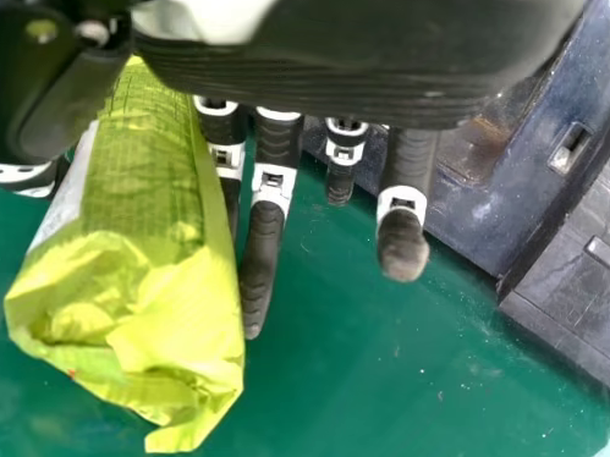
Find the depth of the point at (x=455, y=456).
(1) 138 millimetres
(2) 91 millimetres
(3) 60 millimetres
(1)
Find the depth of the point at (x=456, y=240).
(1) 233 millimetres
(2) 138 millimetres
(1)
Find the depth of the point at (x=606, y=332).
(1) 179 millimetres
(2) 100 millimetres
(1)
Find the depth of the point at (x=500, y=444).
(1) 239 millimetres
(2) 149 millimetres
(2)
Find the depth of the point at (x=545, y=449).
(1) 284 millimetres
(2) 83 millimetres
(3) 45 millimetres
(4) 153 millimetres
(4)
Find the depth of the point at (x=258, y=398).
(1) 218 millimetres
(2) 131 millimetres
(2)
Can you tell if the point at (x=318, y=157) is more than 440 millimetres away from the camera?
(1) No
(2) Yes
(1)
